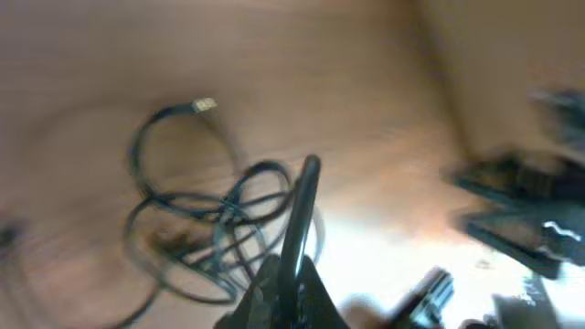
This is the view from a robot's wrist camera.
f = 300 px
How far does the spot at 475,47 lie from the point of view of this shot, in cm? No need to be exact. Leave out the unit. 81
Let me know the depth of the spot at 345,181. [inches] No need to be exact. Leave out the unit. 21
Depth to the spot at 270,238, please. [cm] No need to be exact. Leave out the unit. 42
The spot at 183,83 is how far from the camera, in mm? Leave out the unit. 387
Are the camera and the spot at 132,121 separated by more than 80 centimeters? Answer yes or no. No.
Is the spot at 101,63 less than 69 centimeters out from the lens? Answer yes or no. Yes.
